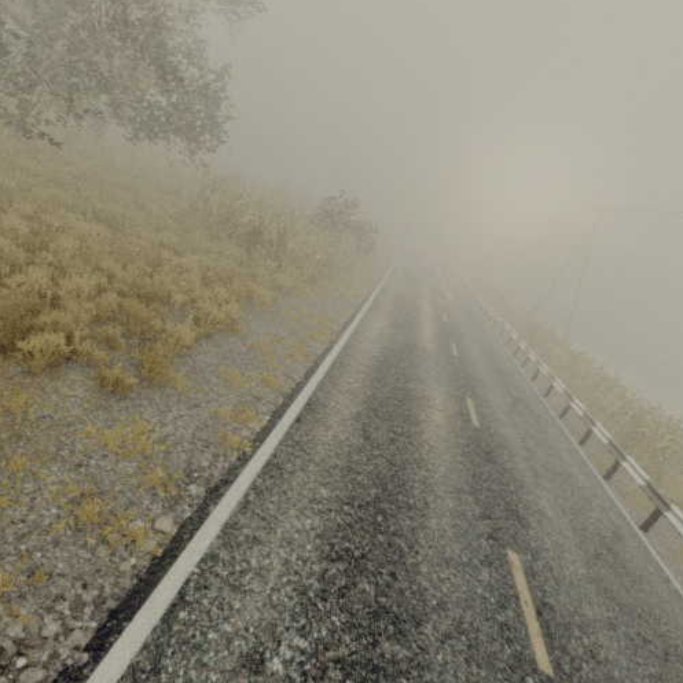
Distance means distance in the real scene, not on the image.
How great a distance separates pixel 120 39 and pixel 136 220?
4.86 m

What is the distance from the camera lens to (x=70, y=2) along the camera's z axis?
10230 mm

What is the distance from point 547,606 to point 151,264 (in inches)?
381

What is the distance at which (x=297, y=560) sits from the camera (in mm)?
4570

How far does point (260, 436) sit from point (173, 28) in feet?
45.9

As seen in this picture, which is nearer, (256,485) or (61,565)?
(61,565)

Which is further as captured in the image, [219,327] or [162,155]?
[162,155]

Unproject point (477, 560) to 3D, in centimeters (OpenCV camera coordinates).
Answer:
(170, 276, 599)

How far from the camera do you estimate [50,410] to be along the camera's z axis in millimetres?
4869

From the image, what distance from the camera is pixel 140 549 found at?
398cm

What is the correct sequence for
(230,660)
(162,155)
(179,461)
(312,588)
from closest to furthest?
1. (230,660)
2. (312,588)
3. (179,461)
4. (162,155)

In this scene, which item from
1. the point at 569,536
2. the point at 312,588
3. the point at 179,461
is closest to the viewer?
the point at 312,588

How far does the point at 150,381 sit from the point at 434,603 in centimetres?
455

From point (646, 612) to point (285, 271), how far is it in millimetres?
12864

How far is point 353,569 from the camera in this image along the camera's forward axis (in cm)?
481

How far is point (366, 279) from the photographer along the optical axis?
23.6 metres

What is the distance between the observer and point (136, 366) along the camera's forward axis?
254 inches

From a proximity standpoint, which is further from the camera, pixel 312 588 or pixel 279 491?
pixel 279 491

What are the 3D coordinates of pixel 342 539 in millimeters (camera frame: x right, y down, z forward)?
(-7, 2203, 5132)

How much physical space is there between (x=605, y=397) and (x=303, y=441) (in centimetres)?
1499
